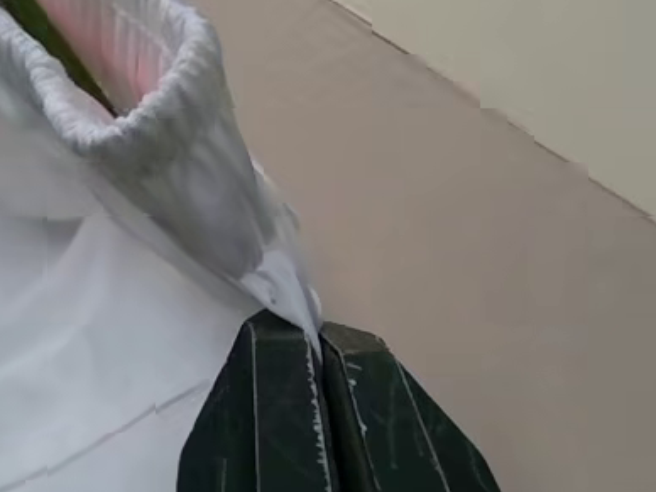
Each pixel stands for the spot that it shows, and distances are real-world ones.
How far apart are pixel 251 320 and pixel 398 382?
0.064ft

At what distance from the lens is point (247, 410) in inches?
2.64

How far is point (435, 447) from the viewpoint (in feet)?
0.216

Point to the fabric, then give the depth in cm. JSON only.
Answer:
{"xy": [281, 273], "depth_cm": 8.5}

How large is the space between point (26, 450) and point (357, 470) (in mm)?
125

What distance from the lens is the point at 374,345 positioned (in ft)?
0.256

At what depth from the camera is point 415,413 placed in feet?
0.226

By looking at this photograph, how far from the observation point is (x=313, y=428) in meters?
0.065

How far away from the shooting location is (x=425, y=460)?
0.064 metres

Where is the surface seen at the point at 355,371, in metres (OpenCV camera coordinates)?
(0.003, 0.014, 0.073)

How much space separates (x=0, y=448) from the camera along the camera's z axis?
157 millimetres

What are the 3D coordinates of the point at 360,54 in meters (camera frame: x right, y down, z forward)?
(0.014, -0.084, 0.309)

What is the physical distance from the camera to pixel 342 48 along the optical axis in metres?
0.311

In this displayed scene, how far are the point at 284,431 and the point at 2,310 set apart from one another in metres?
0.155
